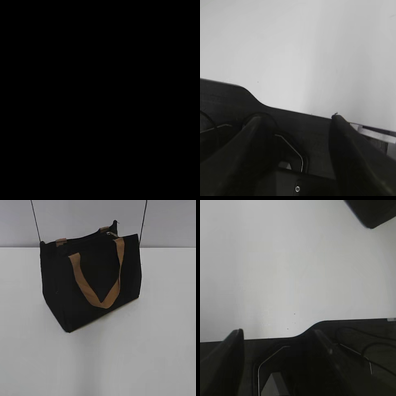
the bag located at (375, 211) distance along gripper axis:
25.8 cm.
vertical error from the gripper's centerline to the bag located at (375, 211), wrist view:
7.5 cm up.
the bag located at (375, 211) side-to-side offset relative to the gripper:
16.5 cm right.
